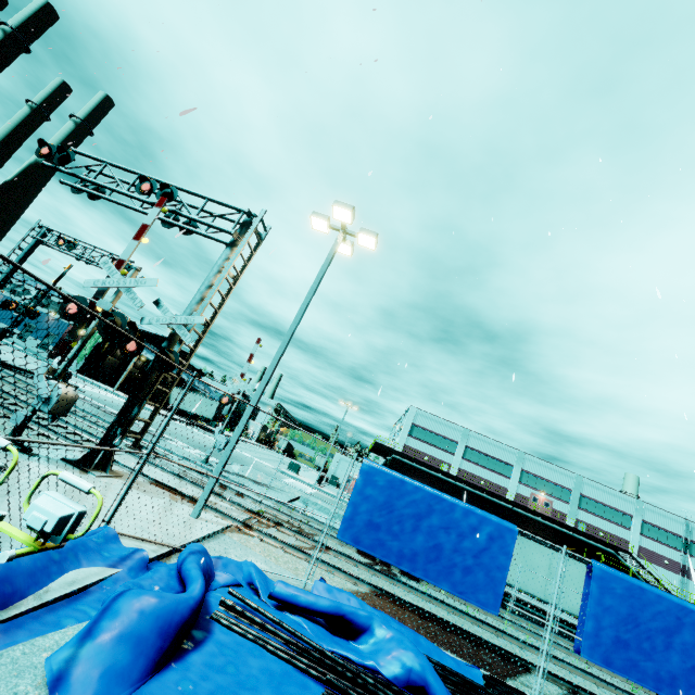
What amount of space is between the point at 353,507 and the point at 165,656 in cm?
503

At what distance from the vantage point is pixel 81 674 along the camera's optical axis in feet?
10.4

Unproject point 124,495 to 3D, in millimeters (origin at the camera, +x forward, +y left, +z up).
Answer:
(6160, 3956, -2628)

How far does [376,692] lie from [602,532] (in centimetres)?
5584

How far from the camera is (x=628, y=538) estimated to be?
149ft

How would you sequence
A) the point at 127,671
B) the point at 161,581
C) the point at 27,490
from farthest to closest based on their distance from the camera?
1. the point at 27,490
2. the point at 161,581
3. the point at 127,671

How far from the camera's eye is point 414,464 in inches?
1914

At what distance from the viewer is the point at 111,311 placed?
9344 millimetres

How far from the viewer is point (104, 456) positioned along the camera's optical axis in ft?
30.0

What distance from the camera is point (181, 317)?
995cm

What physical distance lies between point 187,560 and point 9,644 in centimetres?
234

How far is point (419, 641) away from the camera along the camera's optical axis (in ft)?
23.5

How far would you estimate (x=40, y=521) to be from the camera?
221 centimetres

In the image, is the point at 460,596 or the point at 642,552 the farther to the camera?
the point at 642,552

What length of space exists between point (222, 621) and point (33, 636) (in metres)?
2.25

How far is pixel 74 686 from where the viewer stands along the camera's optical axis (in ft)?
10.1

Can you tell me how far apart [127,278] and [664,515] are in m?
65.1

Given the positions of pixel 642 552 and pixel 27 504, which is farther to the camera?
pixel 642 552

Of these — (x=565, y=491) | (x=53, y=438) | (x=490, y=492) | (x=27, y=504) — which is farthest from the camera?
(x=565, y=491)

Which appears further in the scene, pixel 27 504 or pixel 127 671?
pixel 127 671

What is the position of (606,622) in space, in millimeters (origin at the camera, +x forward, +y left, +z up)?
(7570, -5642, -5997)

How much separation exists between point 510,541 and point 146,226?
41.8 feet

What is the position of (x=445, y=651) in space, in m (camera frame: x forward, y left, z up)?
(8.00, -2.26, -6.99)
